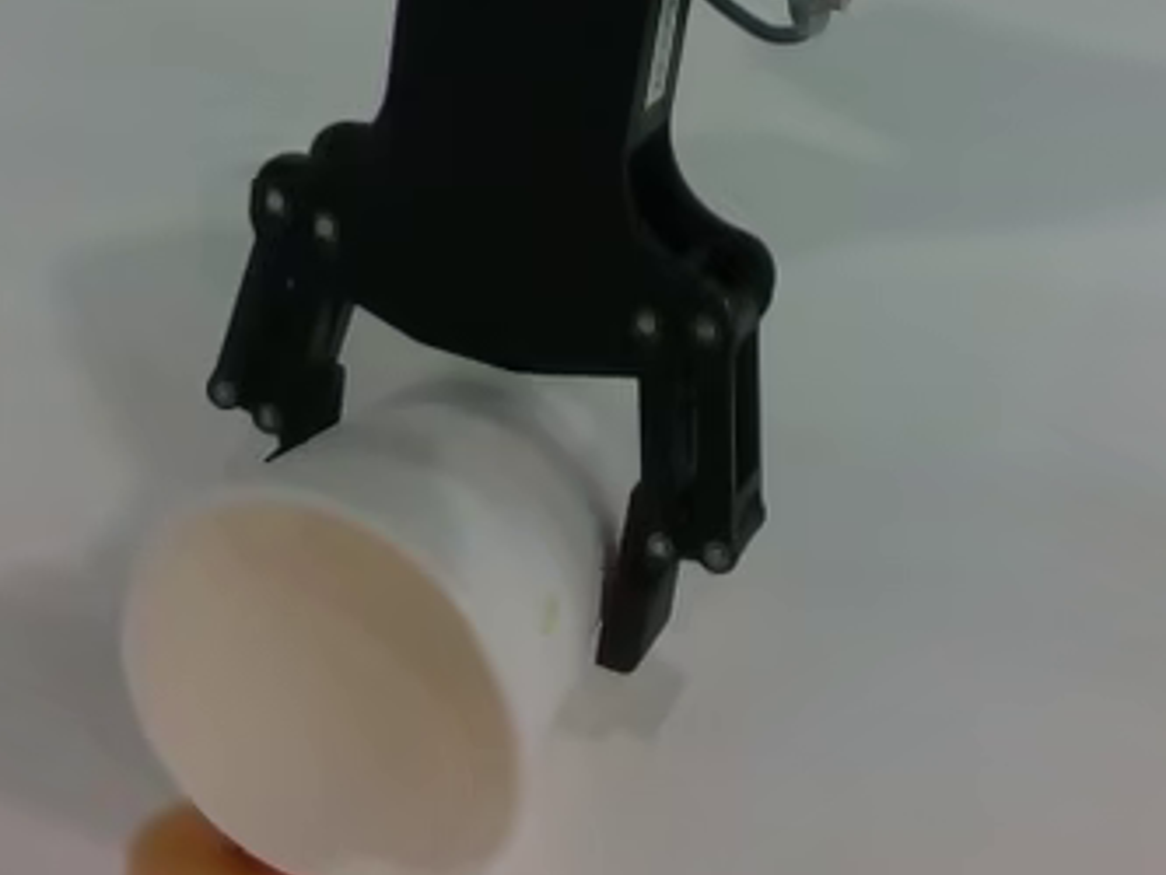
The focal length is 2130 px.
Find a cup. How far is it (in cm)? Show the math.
Pixel: (341, 687)
Opposite edges: (252, 855), (464, 383)
Size in pixels = sqrt((464 - 252)^2 + (855 - 383)^2) = 517 px
Actual size: about 8.1 cm
Depth = focal length * actual size / size in pixels = 2130 * 8.1 / 517 = 33.4 cm
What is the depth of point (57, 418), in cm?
45.2
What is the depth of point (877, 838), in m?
0.36
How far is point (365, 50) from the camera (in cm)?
61.2
